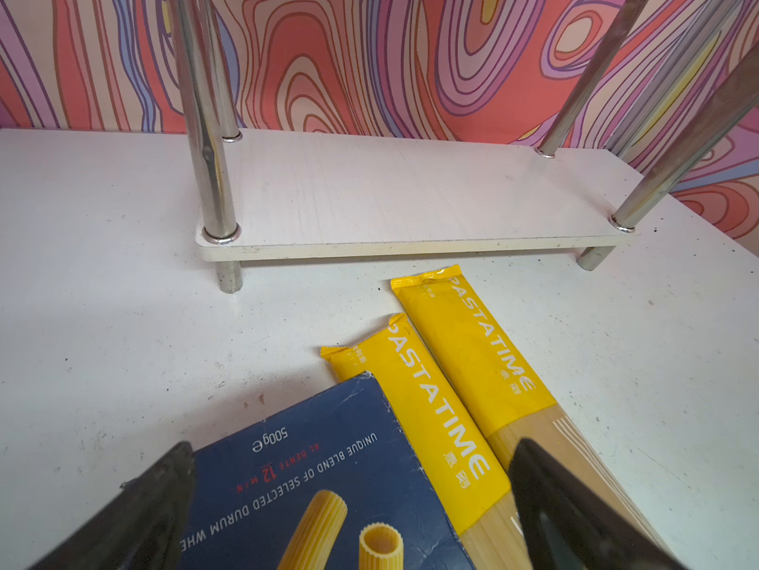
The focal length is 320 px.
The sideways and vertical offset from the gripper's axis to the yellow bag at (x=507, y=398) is 12.8 centimetres to the right and 10.7 centimetres down.
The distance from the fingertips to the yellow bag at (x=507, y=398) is 20.9 centimetres.
